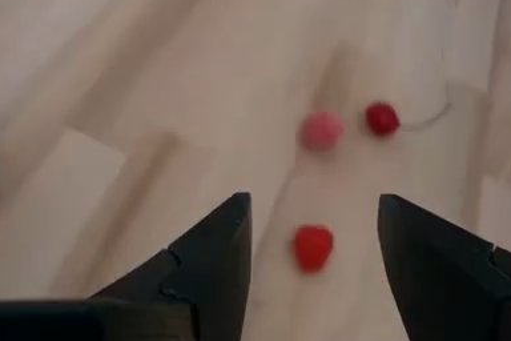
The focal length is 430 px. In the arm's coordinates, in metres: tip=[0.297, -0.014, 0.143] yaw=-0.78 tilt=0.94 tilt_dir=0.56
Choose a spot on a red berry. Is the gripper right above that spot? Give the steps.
Red berry: at (314, 237)
Going straight down, the gripper lands at: (216, 319)
Offset right in the image: about 0.051 m
Offset up in the image: about 0.044 m
Image right, in the arm's axes = (cos(yaw), sin(yaw)) = (cos(-0.78), sin(-0.78)) = (0.711, -0.703)
Image up, in the arm's axes = (-sin(yaw), cos(yaw)) = (0.703, 0.711)
Move = offset right * image right + offset up * image up = 0.051 * (0.711, -0.703) + 0.044 * (0.703, 0.711) = (0.067, -0.005) m
Target = tip + move = (0.297, -0.014) + (0.067, -0.005) = (0.364, -0.019) m
Length of the move = sqrt(0.067^2 + (-0.005)^2) = 0.067 m
Lined up (within 0.02 m)? 0.067 >= 0.02, so no
